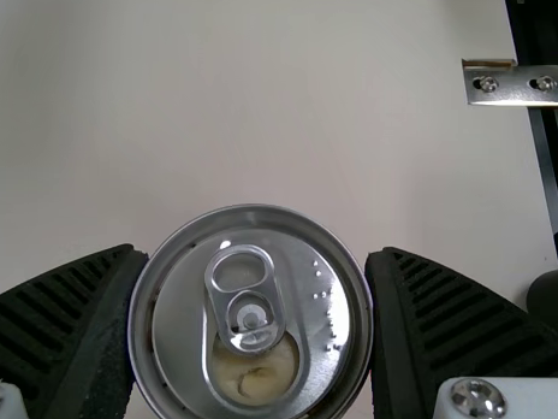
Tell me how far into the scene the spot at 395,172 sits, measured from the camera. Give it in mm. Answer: The camera is 296 mm from the spot at 395,172.
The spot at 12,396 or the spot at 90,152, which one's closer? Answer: The spot at 12,396 is nearer.
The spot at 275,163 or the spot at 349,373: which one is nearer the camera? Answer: The spot at 349,373 is the nearer one.
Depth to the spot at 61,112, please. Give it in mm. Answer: 323 mm.
